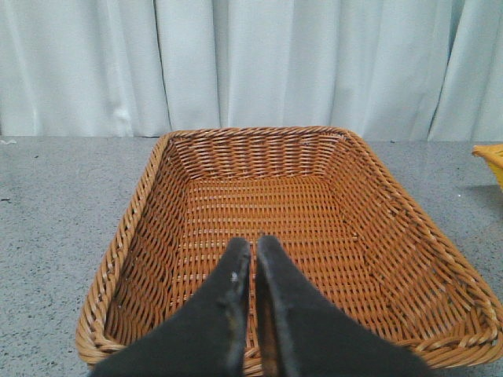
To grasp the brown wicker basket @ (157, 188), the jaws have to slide left.
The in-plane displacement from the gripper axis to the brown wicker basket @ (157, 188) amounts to 9 cm left and 8 cm down.
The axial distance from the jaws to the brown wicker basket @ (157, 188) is 25 cm.
